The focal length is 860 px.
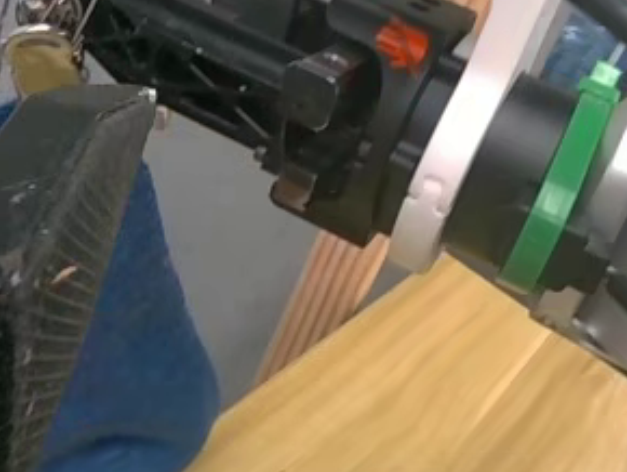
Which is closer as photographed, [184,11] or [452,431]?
[184,11]

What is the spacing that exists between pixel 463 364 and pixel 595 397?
0.077 meters

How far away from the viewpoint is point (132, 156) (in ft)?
0.305

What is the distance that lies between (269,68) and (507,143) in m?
0.057

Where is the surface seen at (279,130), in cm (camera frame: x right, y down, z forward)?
(-0.8, -2.5, 20.0)

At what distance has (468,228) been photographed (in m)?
0.202

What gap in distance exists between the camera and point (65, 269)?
0.241 ft

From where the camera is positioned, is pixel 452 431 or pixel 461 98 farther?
pixel 452 431

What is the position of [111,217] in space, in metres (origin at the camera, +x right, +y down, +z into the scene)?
(-0.020, -0.002, 0.087)

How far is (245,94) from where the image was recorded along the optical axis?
19.8 cm

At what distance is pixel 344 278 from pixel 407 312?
195 millimetres

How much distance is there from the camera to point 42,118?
82 millimetres

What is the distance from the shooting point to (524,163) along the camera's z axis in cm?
19.1

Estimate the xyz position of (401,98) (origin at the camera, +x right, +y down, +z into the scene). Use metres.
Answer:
(0.020, -0.032, 0.195)

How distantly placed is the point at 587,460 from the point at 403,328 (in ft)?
0.425

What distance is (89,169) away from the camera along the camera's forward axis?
0.252 feet

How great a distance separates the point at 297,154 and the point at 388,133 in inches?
0.89

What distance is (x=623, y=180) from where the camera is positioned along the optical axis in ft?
0.622

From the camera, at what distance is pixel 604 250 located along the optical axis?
19.6cm

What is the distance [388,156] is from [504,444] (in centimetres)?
28.8
